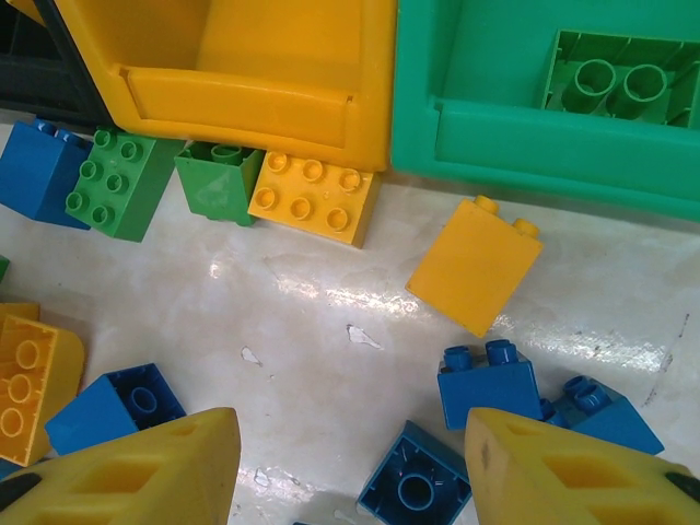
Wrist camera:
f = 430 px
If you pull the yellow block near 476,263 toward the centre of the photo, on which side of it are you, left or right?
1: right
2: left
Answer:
2
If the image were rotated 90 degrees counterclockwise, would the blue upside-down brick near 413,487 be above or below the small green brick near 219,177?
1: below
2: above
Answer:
2
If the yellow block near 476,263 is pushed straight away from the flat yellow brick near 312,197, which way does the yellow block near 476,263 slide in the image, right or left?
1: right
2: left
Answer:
1
